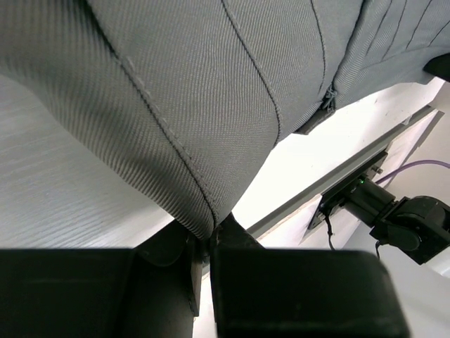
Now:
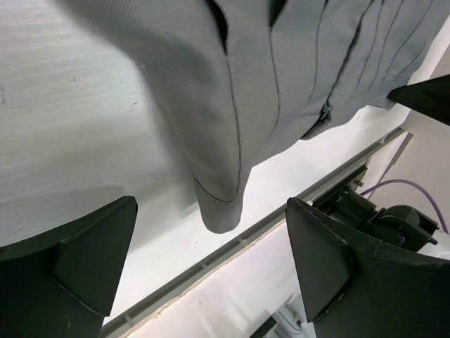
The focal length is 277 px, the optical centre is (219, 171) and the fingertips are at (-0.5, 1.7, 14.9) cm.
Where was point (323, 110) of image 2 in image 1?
[327, 97]
